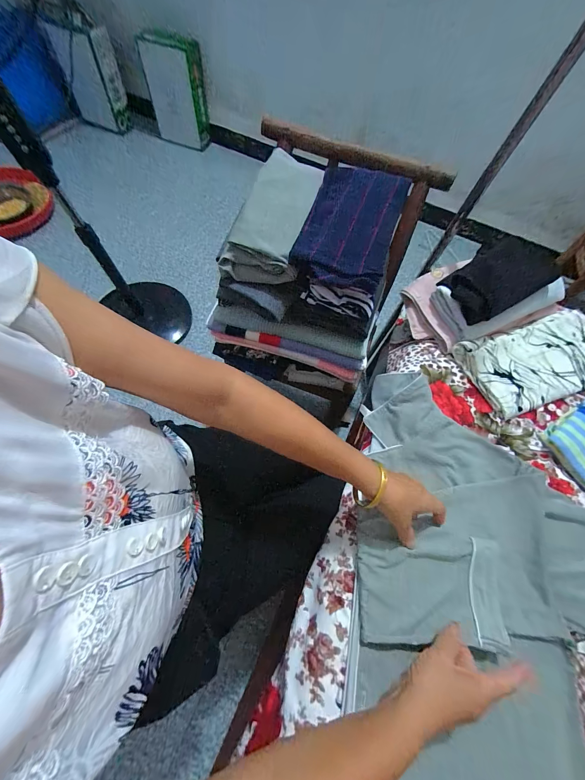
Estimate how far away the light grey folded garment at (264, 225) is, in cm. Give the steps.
Edges: (284, 150), (247, 283)
Actual size ≈ 24.7 cm
Apparent size = √((284 − 247)² + (283 − 150)²) = 138 px
Focal length ≈ 290 px
Distance = focal length × actual size / apparent size = 290 × 24.7 / 138 = 51.9 cm
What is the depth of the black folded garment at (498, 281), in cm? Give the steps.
Edges: (460, 310), (552, 254)
Actual size ≈ 19.2 cm
Apparent size = √((552 − 460)² + (310 − 254)²) = 108 px
Distance = focal length × actual size / apparent size = 290 × 19.2 / 108 = 51.6 cm
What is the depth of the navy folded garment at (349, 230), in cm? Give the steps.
Edges: (365, 169), (328, 285)
Actual size ≈ 21.4 cm
Apparent size = √((365 − 328)² + (285 − 169)²) = 122 px
Distance = focal length × actual size / apparent size = 290 × 21.4 / 122 = 50.9 cm
